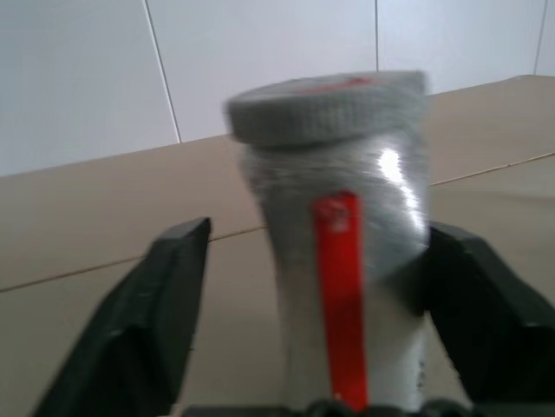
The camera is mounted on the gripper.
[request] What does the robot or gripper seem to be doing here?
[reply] It seems to be lining up its fingers to grip or release an upright container.
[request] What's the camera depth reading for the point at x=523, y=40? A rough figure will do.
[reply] 761 mm
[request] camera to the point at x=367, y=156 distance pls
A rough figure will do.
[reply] 68 mm
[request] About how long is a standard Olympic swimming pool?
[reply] A standard Olympic swimming pool is 50 metres long.
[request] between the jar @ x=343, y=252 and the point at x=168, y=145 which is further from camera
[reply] the point at x=168, y=145
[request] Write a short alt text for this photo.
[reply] A silvery container with a ridged lid and a red stripe stands between two dark gripper fingers.
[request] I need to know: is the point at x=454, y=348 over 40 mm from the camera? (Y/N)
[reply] Y
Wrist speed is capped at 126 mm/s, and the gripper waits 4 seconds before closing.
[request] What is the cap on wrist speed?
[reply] 126 mm/s
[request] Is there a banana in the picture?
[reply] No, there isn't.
